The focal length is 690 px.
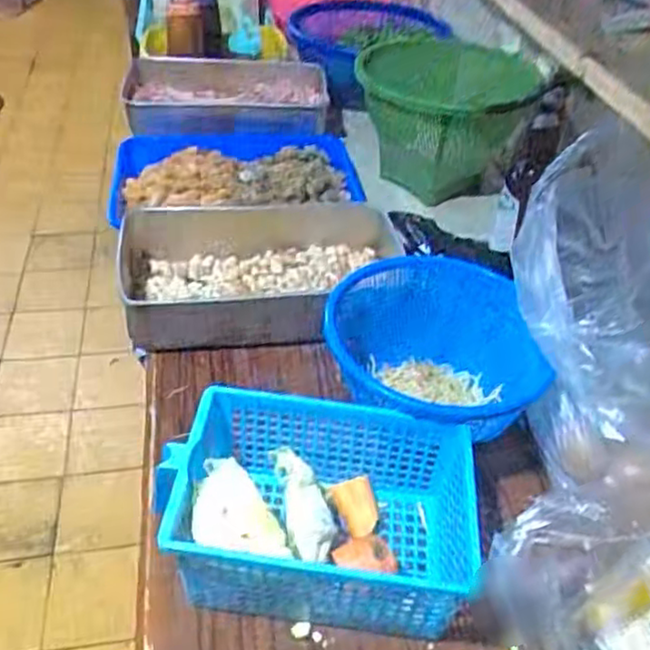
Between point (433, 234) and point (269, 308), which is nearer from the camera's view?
point (269, 308)

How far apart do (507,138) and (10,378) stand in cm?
147.2

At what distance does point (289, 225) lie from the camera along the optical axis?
3.002 ft

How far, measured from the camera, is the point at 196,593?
1.845 feet

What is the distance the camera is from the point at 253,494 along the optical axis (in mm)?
564

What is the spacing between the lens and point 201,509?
55.9 cm

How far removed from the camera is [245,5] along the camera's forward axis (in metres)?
1.557

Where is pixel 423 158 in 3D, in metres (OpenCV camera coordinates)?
(0.152, -0.257, 1.069)

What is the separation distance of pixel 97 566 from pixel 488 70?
49.94 inches

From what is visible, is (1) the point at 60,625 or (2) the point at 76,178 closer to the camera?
(1) the point at 60,625

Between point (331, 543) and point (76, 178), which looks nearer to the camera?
point (331, 543)

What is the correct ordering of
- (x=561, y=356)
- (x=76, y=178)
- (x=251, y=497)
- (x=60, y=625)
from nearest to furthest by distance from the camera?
(x=251, y=497) → (x=561, y=356) → (x=60, y=625) → (x=76, y=178)

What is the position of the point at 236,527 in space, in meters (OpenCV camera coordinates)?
(-0.071, 0.163, 0.556)

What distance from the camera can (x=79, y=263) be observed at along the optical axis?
7.432ft

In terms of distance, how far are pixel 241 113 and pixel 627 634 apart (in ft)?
3.021

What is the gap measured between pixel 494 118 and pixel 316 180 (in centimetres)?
27.4

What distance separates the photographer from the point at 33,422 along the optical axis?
70.35 inches

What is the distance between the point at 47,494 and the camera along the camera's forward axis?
5.317ft

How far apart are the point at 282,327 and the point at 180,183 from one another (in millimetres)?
312

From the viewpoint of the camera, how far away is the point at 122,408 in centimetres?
184.7

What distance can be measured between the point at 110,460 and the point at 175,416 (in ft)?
3.230

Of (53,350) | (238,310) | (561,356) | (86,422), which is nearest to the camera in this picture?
(561,356)

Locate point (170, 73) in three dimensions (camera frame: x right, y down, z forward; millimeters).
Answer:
(-277, -450, 1243)
